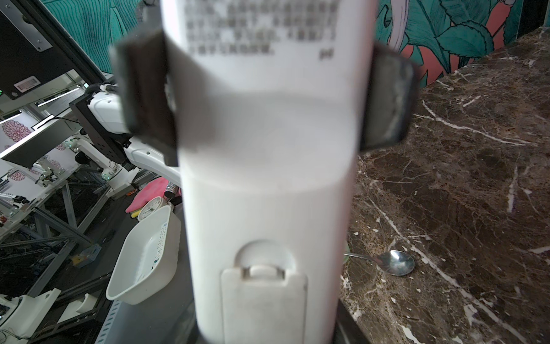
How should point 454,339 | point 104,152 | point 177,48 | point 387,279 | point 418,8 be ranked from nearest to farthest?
point 177,48 < point 454,339 < point 387,279 < point 104,152 < point 418,8

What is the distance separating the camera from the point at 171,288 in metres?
0.463

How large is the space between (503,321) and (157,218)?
72.5 centimetres

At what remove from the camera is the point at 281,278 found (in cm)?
5.9

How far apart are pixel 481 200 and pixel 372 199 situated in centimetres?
14.7

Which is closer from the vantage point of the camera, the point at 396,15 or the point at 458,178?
the point at 458,178

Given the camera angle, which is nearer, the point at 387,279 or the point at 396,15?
the point at 387,279

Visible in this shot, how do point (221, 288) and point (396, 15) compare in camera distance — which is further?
point (396, 15)

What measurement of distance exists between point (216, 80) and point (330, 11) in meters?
0.028

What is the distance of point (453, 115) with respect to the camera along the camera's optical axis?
0.474 metres

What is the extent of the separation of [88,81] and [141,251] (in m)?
0.457

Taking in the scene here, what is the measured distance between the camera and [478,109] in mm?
457

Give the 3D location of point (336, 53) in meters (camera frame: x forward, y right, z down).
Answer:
(0.049, 0.013, -0.024)

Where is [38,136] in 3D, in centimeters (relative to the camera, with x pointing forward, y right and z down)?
(61.0, -72.8, -10.2)

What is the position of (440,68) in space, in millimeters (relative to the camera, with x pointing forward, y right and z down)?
(631, 459, -269)

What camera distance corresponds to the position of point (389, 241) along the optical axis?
1.130ft

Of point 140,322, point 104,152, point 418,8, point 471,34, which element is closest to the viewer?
point 140,322

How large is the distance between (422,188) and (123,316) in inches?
26.73

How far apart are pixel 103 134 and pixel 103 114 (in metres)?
0.041

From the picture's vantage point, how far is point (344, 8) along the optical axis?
0.154 ft

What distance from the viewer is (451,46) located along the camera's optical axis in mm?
604

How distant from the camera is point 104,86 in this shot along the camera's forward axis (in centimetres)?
31.0

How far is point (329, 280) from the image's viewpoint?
0.061m
